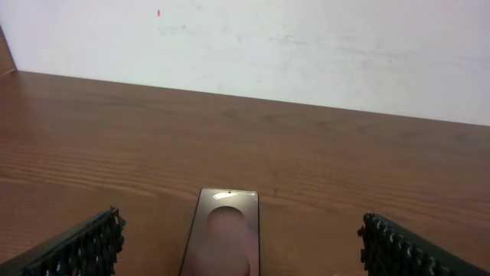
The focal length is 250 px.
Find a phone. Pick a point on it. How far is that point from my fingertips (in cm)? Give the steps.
Where the fingertips would meet: at (244, 226), depth ~ 9.5 cm
Phone: at (222, 253), depth ~ 25.9 cm
Forward = object depth - fingertip depth = 25.9 - 9.5 = 16.4 cm
Right of the fingertips ~ -2.5 cm
Down from the fingertips ~ 8.6 cm
Straight-line distance = sqrt(forward**2 + right**2 + down**2) = sqrt(16.4**2 + (-2.5)**2 + 8.6**2) = 18.7 cm
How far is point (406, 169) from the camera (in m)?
0.431
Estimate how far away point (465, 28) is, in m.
0.524
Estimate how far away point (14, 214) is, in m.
0.268
